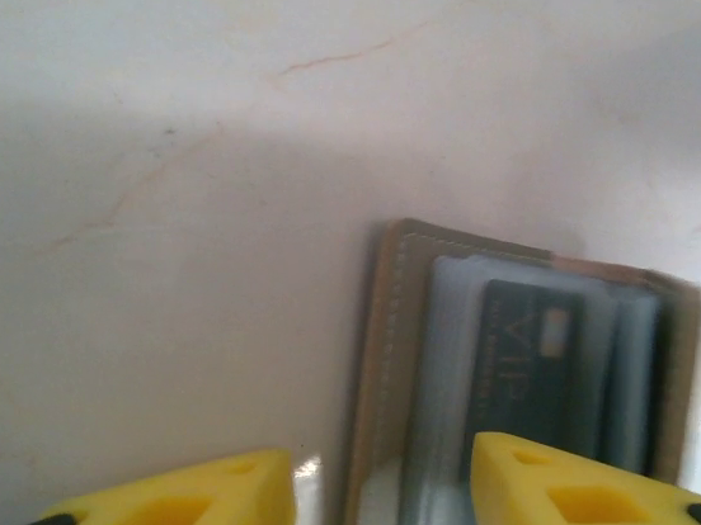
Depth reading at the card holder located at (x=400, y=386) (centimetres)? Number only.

9.5

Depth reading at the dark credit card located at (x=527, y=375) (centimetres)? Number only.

10.1

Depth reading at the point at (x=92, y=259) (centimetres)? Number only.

6.8

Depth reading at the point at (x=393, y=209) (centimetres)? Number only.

9.5

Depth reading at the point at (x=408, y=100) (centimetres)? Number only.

9.5

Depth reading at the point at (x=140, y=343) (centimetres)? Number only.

7.2

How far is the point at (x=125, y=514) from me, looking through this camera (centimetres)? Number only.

6.5

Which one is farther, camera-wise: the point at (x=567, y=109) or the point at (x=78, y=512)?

point at (x=567, y=109)

